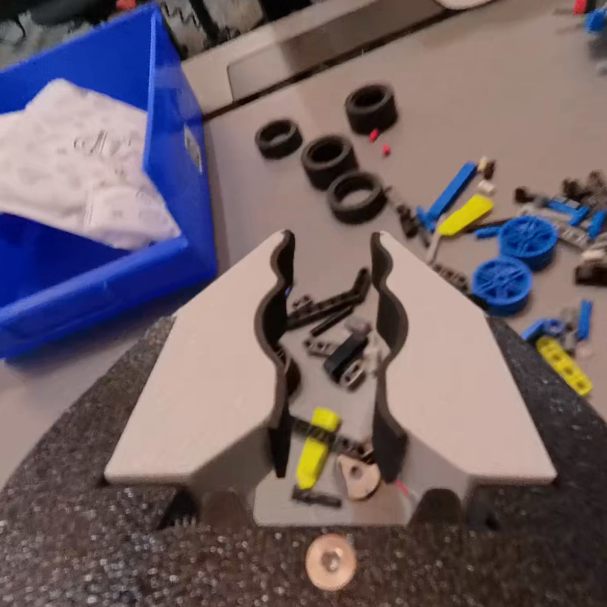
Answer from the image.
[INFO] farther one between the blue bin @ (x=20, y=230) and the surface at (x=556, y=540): the blue bin @ (x=20, y=230)
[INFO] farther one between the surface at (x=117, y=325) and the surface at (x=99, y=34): the surface at (x=99, y=34)
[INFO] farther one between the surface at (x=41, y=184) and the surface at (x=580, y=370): the surface at (x=41, y=184)
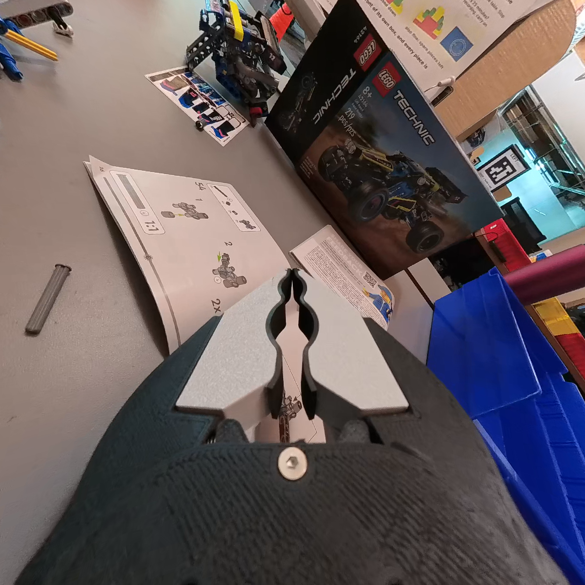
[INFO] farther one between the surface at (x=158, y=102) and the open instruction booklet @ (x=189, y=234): the surface at (x=158, y=102)
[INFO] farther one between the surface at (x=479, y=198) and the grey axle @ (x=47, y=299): the surface at (x=479, y=198)
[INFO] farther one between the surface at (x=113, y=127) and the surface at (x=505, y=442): the surface at (x=505, y=442)
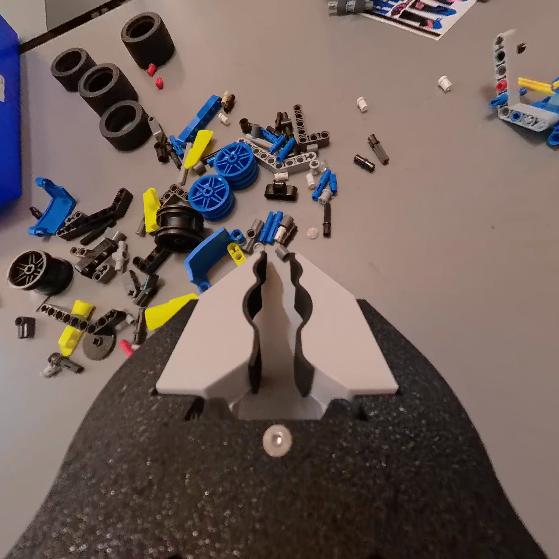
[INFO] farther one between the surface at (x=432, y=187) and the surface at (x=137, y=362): the surface at (x=432, y=187)
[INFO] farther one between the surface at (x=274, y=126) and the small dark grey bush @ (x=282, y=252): the surface at (x=274, y=126)
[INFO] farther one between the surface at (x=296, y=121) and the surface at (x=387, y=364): the surface at (x=296, y=121)
